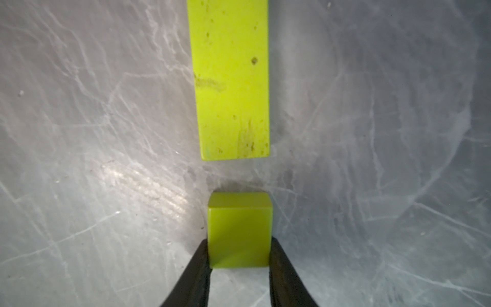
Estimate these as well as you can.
The short lime-green block at (239, 212) is how far from the camera?

7.9 cm.

Please work out how wide the short lime-green block at (239, 212) is.

3.0 cm.

